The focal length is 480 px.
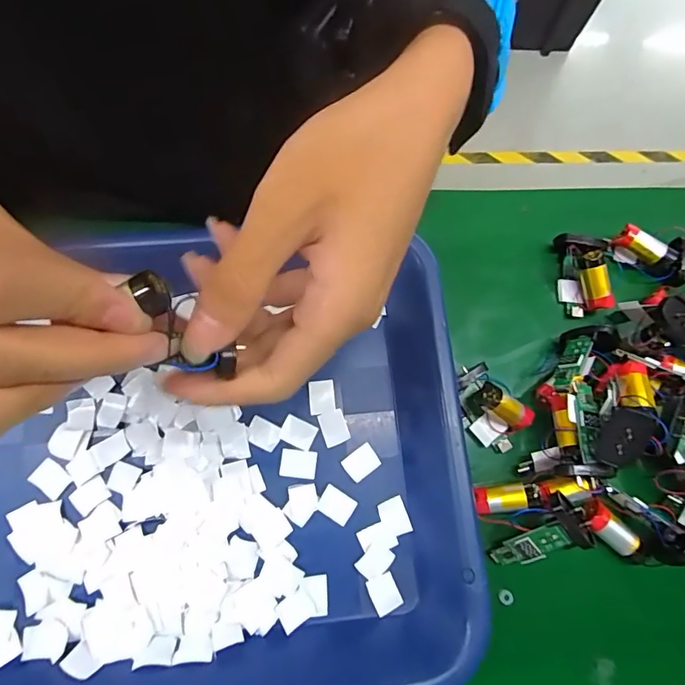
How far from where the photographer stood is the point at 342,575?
0.864 feet

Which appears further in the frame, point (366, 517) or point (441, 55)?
point (366, 517)

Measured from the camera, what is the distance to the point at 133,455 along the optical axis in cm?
27.0

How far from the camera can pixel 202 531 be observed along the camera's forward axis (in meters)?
0.260

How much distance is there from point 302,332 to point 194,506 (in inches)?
5.87

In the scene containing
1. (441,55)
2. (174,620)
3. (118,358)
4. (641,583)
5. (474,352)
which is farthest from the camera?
(641,583)

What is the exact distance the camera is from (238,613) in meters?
0.252

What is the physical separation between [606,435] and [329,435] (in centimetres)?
14.8

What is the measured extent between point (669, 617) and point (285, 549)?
34.1 cm

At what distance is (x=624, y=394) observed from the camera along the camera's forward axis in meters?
0.252

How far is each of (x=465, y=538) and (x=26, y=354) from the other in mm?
212

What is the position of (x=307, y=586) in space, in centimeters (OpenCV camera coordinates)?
(-1.9, 13.3, 26.0)

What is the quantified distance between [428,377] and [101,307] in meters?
0.179

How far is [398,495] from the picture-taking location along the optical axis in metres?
0.275

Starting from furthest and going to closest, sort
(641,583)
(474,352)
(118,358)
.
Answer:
(641,583) > (474,352) > (118,358)

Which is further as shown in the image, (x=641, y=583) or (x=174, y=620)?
(x=641, y=583)

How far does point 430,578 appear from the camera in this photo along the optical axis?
0.256 meters

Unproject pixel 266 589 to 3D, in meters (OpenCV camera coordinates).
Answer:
(-0.041, 0.133, 0.257)

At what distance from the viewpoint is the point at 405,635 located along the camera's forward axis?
26.0 centimetres

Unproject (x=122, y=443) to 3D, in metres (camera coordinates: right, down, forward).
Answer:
(-0.126, 0.058, 0.272)

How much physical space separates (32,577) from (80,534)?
3.1cm

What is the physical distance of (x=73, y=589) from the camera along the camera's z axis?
254mm

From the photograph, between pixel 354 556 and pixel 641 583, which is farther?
pixel 641 583
